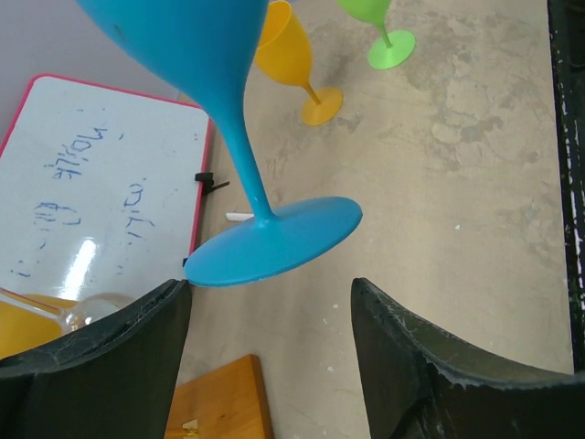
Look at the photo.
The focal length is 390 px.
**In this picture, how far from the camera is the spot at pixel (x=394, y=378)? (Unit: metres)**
approximately 0.090 m

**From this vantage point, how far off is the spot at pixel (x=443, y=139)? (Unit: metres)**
approximately 0.490 m

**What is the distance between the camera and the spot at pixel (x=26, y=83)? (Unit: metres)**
approximately 0.647 m

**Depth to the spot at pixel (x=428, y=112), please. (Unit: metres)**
approximately 0.519 m

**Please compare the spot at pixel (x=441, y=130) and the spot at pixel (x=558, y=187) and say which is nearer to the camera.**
the spot at pixel (x=558, y=187)

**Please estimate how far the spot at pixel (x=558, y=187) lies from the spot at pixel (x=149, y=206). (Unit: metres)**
approximately 0.535 m

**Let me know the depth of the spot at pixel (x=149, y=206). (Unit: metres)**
approximately 0.606 m

